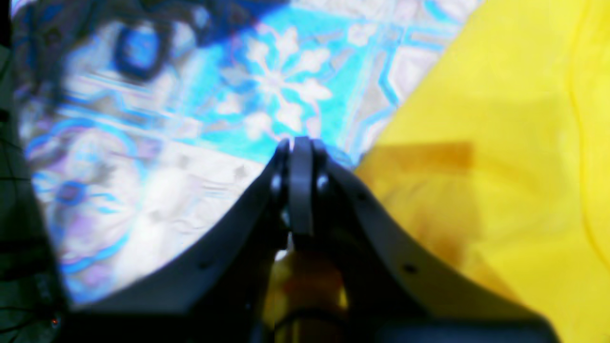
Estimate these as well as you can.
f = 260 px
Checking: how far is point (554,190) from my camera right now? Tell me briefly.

Estimated at 4.6 in.

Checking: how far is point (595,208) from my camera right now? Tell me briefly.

Estimated at 4.5 in.

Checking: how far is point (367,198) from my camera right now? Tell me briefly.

Estimated at 3.2 in.

